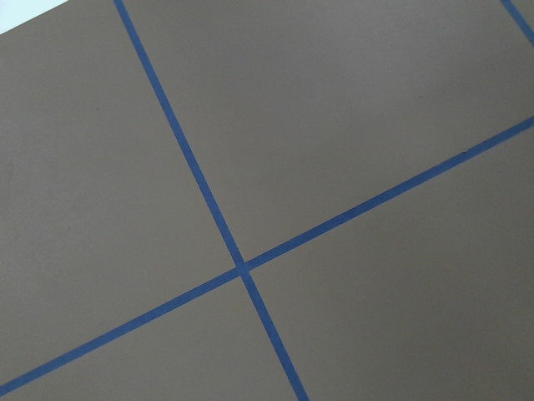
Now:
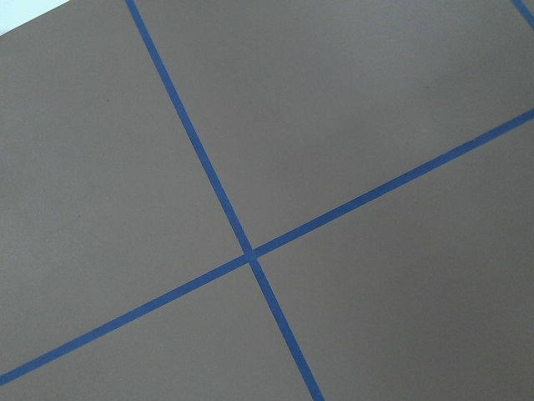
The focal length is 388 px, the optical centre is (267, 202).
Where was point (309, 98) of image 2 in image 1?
[301, 108]
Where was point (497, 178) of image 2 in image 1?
[491, 190]
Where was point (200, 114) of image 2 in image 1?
[191, 124]
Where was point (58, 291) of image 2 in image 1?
[49, 305]
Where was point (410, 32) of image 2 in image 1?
[404, 40]
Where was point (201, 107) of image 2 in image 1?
[192, 117]
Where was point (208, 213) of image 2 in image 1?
[199, 225]
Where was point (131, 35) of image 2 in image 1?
[121, 42]
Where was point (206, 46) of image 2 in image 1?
[197, 54]
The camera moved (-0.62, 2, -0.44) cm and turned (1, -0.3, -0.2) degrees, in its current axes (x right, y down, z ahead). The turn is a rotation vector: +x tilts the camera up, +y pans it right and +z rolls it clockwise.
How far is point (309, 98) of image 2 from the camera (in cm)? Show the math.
In image 1: (301, 108)
Lens distortion: small
Without the rotation = (301, 108) rotated by (-1, 0.3, 0.2) degrees = (303, 115)
Parallax in y = 115 - 98 = 17 px
Pixels from centre = 115 - 202 = -87 px
Depth = (focal length * move down - pixels from centre * move ahead) / parallax = (388 * 2 - (-87) * (-0.44)) / 17 = (776 - 38.28) / 17 = 737.72 / 17 = 43.4 cm
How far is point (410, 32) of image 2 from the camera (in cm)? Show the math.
In image 1: (404, 40)
Lens distortion: small
Without the rotation = (404, 40) rotated by (-1, 0.3, 0.2) degrees = (406, 48)
Parallax in y = 48 - 32 = 16 px
Pixels from centre = 48 - 202 = -154 px
Depth = (focal length * move down - pixels from centre * move ahead) / parallax = (388 * 2 - (-154) * (-0.44)) / 16 = (776 - 67.76) / 16 = 708.24 / 16 = 44.3 cm
